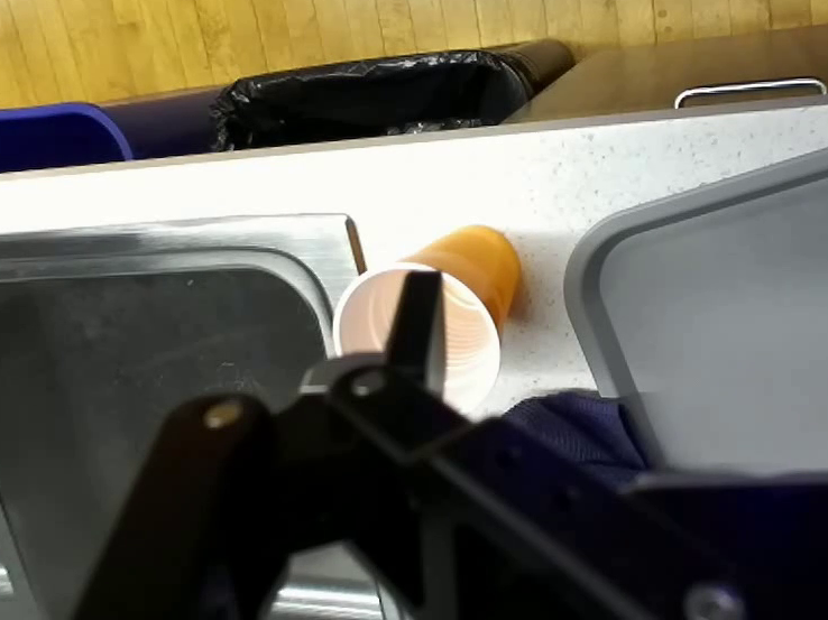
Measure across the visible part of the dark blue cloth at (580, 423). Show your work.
Physical size ~ 8.1 cm
Edges: (538, 397), (648, 465)
Size in pixels = sqrt((648 - 538)**2 + (465 - 397)**2) = 129 px
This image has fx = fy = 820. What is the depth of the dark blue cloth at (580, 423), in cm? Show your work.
Distance from the camera = focal length * physical size / size in pixels = 820 * 8.1 / 129 = 51.5 cm
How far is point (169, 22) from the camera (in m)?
1.512
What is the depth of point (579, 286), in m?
0.508
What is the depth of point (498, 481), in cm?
8.7
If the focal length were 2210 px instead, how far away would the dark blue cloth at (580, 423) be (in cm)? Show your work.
Distance from the camera = focal length * physical size / size in pixels = 2210 * 8.1 / 129 = 138.8 cm
